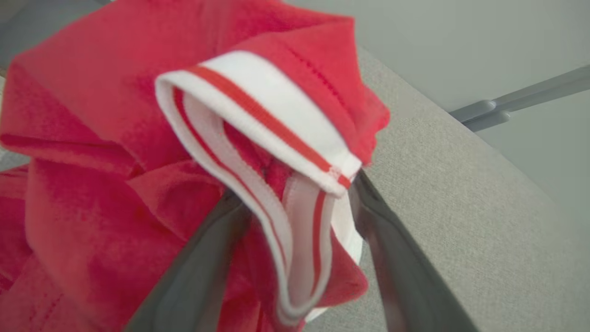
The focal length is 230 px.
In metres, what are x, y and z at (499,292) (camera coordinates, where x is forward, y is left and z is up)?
(0.236, -0.227, -0.147)

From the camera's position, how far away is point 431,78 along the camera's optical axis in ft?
1.72

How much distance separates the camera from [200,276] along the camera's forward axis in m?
0.06

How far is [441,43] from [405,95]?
0.968ft

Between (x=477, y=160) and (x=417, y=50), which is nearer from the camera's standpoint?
(x=477, y=160)

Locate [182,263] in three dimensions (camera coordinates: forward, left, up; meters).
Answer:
(0.061, 0.031, -0.029)

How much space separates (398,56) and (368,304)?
1.664ft

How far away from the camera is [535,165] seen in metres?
0.64

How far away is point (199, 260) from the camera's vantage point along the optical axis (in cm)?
6.4

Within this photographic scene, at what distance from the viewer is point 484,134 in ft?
2.03

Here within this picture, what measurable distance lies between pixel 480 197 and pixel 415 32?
0.35 m

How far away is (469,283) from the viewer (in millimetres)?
222

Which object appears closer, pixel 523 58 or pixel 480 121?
pixel 523 58

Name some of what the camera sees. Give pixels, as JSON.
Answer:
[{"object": "red garment", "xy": [92, 138]}]

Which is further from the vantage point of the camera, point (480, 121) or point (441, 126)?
point (480, 121)

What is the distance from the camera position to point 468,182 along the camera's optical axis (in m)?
0.26

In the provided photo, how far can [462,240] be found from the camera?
0.23 meters

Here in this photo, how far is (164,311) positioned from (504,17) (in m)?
0.56
